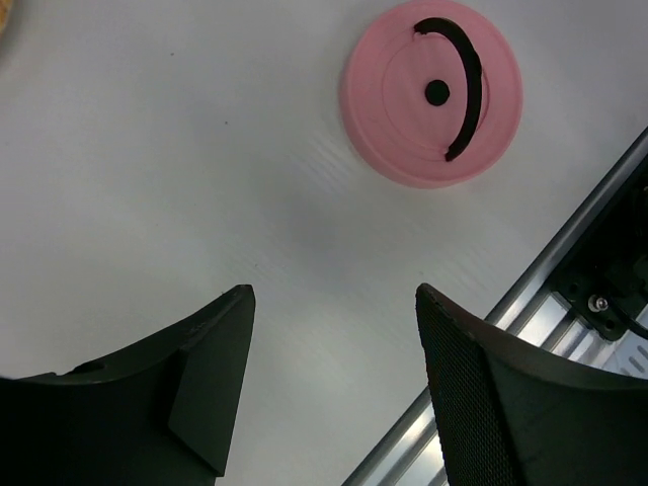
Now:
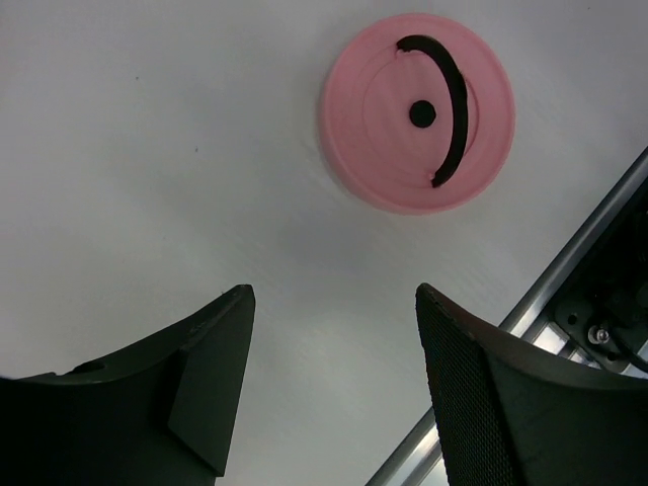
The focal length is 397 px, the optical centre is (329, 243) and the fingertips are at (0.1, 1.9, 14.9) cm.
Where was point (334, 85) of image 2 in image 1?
[356, 63]
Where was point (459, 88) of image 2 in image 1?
[474, 65]
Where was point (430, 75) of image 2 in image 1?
[445, 56]
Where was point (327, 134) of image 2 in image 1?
[349, 108]
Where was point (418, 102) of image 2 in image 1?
[433, 81]
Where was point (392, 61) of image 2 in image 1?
[409, 43]
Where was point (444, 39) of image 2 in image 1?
[460, 22]
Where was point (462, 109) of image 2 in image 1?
[476, 85]
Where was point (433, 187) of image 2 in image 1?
[447, 161]
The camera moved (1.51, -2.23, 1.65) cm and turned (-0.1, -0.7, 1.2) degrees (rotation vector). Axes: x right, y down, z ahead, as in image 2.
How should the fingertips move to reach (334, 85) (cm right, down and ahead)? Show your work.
In image 1: (356, 63)
Lens distortion: small
Without the rotation = (356, 63) rotated by (0.1, 0.7, -1.2) degrees = (357, 61)
Disparity in y = 61 − 85 = -24 px
Pixels from centre = 61 − 243 = -182 px
Depth = (focal length × move down − pixels from centre × move ahead) ÷ disparity = (397 × (-2.23) − (-182) × 1.65) ÷ (-24) = (-885.31 − (-300.3)) ÷ (-24) = -585.01 ÷ (-24) = 24.4 cm
Right of the camera = (x − centre x) × depth ÷ focal length = (334 − 329) × 24.4 ÷ 397 = 0.3 cm
Down from the camera = (y − centre y) × depth ÷ focal length = (85 − 243) × 24.4 ÷ 397 = -9.7 cm
Offset = (right, down, depth) − fingertips = (0.3, -9.7, 24.4) − (0.1, 1.9, 14.9) = (0.2, -11.6, 9.5) cm
Between the fingers? no
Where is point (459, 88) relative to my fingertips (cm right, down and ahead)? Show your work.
In image 1: (474, 65)
Lens distortion: small
Without the rotation = (474, 65) rotated by (0.1, 0.7, -1.2) degrees = (476, 60)
Disparity in y = 60 − 88 = -28 px
Pixels from centre = 60 − 243 = -183 px
Depth = (focal length × move down − pixels from centre × move ahead) ÷ disparity = (397 × (-2.23) − (-183) × 1.65) ÷ (-28) = (-885.31 − (-301.95)) ÷ (-28) = -583.36 ÷ (-28) = 20.8 cm
Right of the camera = (x − centre x) × depth ÷ focal length = (459 − 329) × 20.8 ÷ 397 = 6.8 cm
Down from the camera = (y − centre y) × depth ÷ focal length = (88 − 243) × 20.8 ÷ 397 = -8.1 cm
Offset = (right, down, depth) − fingertips = (6.8, -8.1, 20.8) − (0.1, 1.9, 14.9) = (6.7, -10.0, 5.9) cm
Between the fingers? no
